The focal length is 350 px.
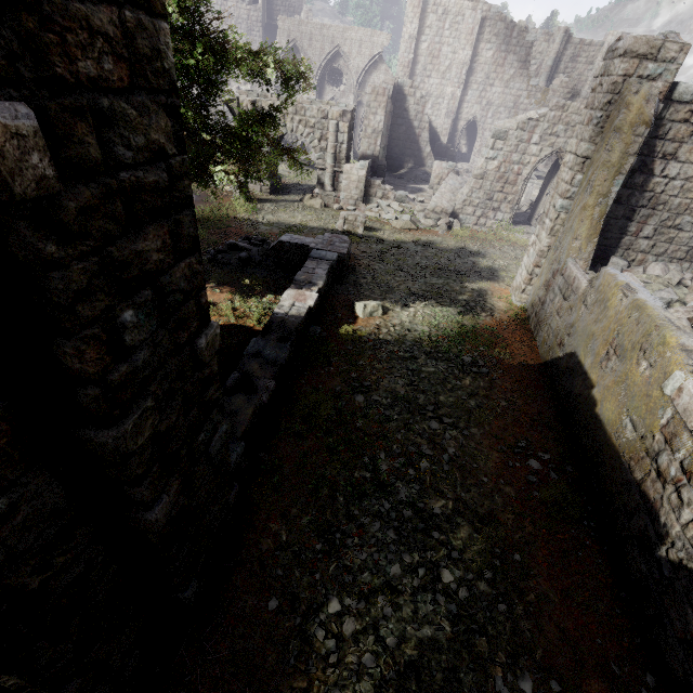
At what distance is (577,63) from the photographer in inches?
1423

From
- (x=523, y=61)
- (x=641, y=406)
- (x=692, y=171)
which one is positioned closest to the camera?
(x=641, y=406)

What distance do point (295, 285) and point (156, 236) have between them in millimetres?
7606

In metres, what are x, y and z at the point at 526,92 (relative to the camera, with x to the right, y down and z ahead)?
(16.28, -22.92, 31.28)

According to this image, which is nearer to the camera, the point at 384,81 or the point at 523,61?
the point at 384,81

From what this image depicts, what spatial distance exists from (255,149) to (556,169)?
1768cm

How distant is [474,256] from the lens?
16.3 metres

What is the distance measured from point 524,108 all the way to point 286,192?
25603mm

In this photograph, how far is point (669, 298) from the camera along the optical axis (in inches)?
339

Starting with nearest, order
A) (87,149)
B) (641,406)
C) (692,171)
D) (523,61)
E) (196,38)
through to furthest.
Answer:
(87,149) → (641,406) → (196,38) → (692,171) → (523,61)

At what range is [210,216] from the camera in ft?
55.1

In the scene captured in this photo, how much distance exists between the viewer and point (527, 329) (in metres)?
11.0

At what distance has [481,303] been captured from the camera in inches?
480

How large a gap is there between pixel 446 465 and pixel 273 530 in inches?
129

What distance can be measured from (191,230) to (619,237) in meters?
12.9

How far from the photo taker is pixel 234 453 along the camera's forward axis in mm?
5418

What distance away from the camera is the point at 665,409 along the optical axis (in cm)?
512

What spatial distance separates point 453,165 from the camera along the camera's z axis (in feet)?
72.8

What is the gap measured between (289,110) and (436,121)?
71.2 ft

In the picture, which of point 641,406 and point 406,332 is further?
point 406,332

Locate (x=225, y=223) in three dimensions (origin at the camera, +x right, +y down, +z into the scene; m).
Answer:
(-5.73, -5.83, 16.44)

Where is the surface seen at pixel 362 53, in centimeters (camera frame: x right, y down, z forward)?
(145, -2701, 3195)

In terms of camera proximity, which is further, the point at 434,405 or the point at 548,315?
the point at 548,315
